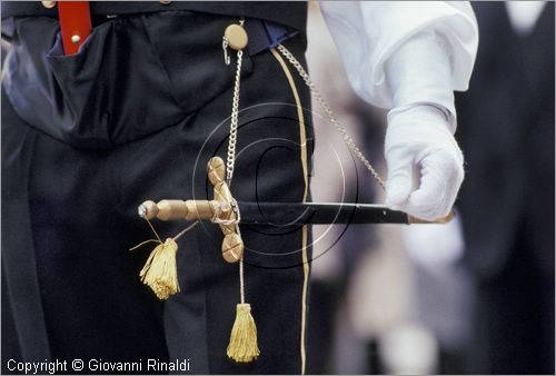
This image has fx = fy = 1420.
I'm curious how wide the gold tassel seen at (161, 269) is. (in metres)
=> I'd say 0.041 metres.
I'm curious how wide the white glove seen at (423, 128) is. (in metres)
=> I'd say 0.084 metres.
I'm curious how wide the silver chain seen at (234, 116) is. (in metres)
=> I'd say 0.008 metres.
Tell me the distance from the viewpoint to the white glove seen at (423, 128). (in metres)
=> Approximately 1.762 metres.
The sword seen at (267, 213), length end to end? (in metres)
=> Maybe 0.381 metres.
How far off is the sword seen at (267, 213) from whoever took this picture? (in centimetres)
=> Somewhere near 174.1 centimetres.
